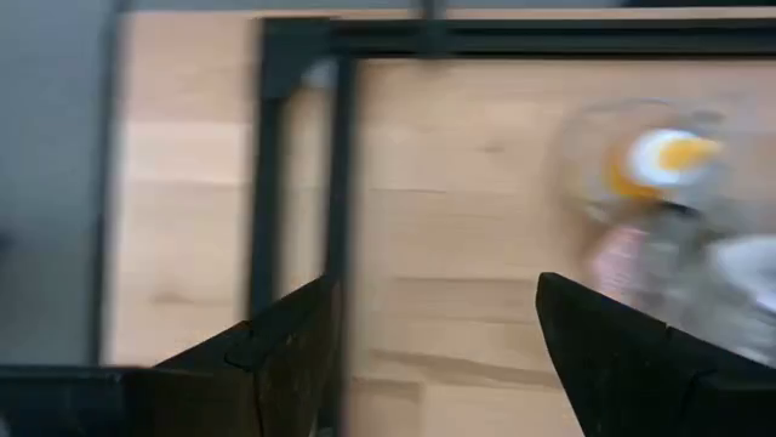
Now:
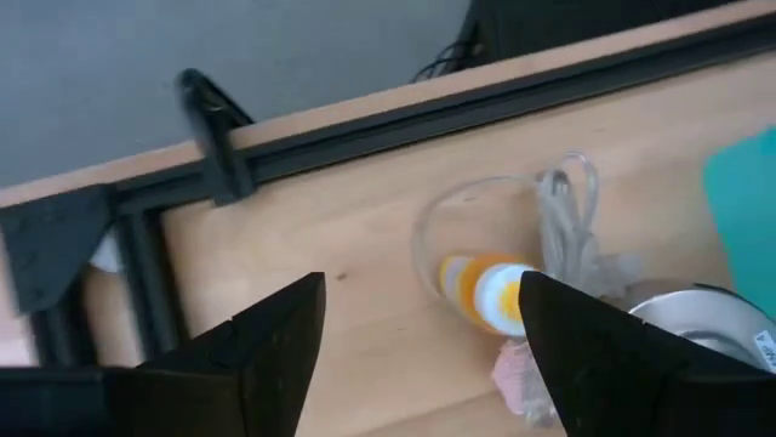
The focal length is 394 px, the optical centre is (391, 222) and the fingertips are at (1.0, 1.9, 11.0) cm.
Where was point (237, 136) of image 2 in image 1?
[443, 10]
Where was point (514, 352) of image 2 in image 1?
[631, 236]
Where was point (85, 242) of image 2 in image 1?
[304, 60]
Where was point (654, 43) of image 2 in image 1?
out of view
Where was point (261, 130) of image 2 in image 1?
[469, 8]
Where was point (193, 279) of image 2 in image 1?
[372, 115]
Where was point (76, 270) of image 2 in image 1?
[295, 79]
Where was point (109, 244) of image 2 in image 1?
[322, 67]
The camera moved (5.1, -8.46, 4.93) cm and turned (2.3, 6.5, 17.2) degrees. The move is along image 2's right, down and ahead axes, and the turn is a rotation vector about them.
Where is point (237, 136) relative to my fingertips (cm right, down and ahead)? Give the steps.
Same point in image 1: (443, 10)
Lens distortion: small
With the camera's turn undone = (443, 10) rotated by (-2.3, -6.5, -17.2) degrees = (337, 31)
Shift in y = 31 - 136 = -105 px
Pixels from centre = 31 - 222 = -191 px
Depth = (focal length * move down - pixels from centre * move ahead) / shift = (394 * (-8.46) - (-191) * 4.93) / (-105) = (-3333.24 - (-941.63)) / (-105) = -2391.61 / (-105) = 22.8 cm
Right of the camera = (x - centre x) * depth / focal length = (237 - 391) * 22.8 / 394 = -8.9 cm
Down from the camera = (y - centre y) * depth / focal length = (136 - 222) * 22.8 / 394 = -5.0 cm
Offset = (right, down, depth) - fingertips = (-8.9, -5.0, 22.8) - (1.0, 1.9, 11.0) = (-9.9, -6.9, 11.8) cm
Would closing now pinch that exact spot? no
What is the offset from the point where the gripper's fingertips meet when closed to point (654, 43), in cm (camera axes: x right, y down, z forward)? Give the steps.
Same point in image 1: out of view, so can't triangulate
Depth: about 22.5 cm
Right of the camera: about 15.2 cm
Down from the camera: about -10.4 cm
Offset = (right, down, depth) - fingertips = (15.2, -10.4, 22.5) - (1.0, 1.9, 11.0) = (14.2, -12.3, 11.5) cm
Would closing now pinch that exact spot? no
